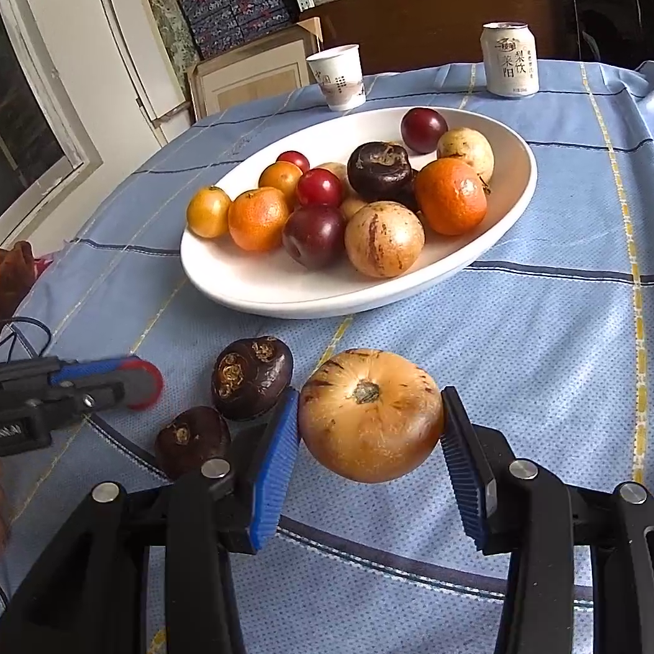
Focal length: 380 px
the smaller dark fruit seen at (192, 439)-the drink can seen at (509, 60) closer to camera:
smaller dark fruit
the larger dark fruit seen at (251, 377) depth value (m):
0.175
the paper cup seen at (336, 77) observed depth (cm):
43.8
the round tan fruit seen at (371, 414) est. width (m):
0.044
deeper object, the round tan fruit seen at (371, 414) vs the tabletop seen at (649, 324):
tabletop
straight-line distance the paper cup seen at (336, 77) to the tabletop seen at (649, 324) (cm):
45.3
